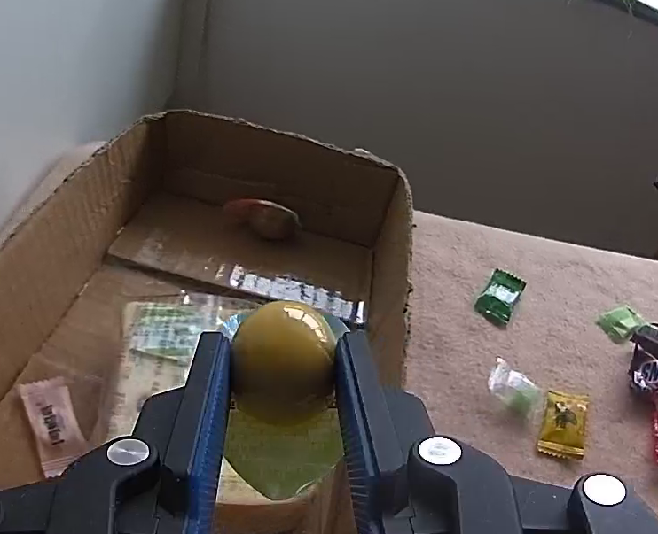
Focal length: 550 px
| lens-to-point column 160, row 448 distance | 8.3cm |
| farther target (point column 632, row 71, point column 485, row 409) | point column 632, row 71 |
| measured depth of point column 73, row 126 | 40.9cm |
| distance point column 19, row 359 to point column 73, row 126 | 25.9cm |
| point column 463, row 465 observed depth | 8.0cm |
